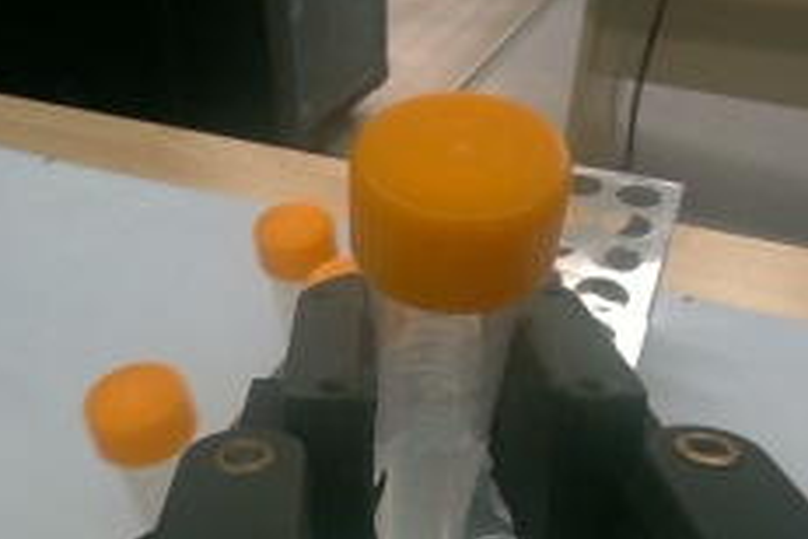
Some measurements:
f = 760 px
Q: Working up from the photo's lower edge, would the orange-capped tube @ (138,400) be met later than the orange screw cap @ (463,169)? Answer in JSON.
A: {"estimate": "no"}
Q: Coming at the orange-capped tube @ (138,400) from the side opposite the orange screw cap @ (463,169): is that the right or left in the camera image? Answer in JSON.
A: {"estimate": "left"}
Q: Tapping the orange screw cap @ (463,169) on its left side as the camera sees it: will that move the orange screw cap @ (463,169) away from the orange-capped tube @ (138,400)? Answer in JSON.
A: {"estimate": "yes"}
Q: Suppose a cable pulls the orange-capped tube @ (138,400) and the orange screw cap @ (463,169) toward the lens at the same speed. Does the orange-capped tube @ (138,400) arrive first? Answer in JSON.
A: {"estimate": "no"}
